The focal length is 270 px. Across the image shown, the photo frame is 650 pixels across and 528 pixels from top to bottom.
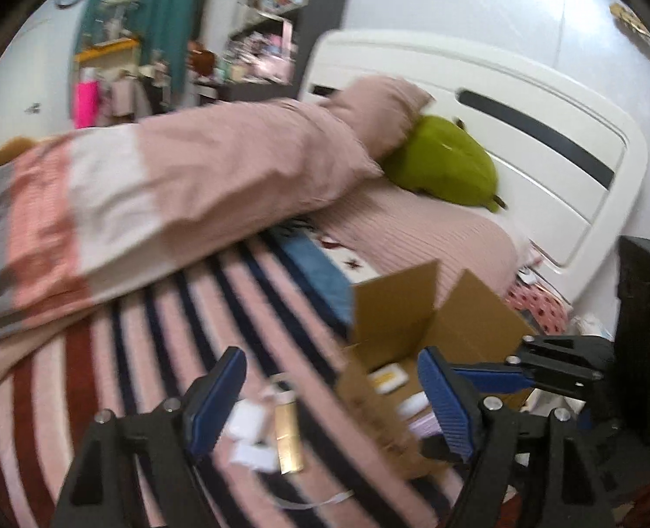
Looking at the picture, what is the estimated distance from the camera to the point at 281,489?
0.21 meters

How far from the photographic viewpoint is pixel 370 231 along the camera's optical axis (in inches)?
21.17

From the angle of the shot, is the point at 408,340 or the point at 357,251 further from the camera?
the point at 357,251

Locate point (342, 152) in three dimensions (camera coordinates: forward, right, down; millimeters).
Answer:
(484, 32, -216)

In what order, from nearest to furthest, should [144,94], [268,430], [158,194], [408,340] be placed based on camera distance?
1. [268,430]
2. [408,340]
3. [158,194]
4. [144,94]

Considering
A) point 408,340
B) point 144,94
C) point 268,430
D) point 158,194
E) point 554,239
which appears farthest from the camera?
point 144,94

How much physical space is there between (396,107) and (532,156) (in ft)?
1.31

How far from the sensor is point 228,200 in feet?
1.41

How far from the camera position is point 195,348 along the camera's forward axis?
0.34m

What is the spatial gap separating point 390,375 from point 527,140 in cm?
70.0

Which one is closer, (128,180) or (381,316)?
(381,316)

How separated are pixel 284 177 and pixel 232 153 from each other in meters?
0.11

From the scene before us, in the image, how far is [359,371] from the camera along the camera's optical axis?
0.823 ft

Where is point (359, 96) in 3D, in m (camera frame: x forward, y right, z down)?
(0.510, 0.073, -0.377)

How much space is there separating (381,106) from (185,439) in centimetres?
62.4

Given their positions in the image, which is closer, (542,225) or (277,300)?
(277,300)

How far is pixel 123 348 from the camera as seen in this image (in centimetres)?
30.6

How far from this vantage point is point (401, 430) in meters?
0.20

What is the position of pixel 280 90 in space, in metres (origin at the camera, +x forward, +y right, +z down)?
(1.183, -0.238, -0.918)

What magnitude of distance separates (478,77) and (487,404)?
892 millimetres

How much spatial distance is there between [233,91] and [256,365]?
128.0 centimetres

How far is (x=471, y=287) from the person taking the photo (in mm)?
279

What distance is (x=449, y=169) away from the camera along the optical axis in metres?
0.57
